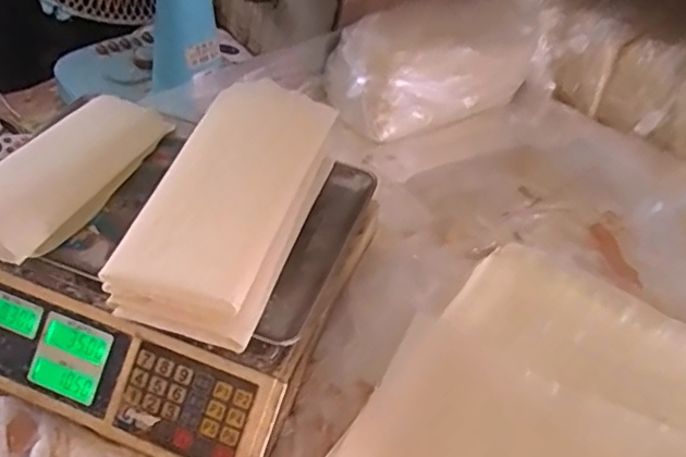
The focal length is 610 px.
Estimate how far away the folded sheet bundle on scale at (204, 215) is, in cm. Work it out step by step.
Edge pixels: (279, 85), (164, 330)
Physical size ≈ 22.2 cm
Size in pixels = √((279 − 164)² + (330 − 85)²) = 271 px
Distance = focal length × physical size / size in pixels = 610 × 22.2 / 271 = 50.0 cm
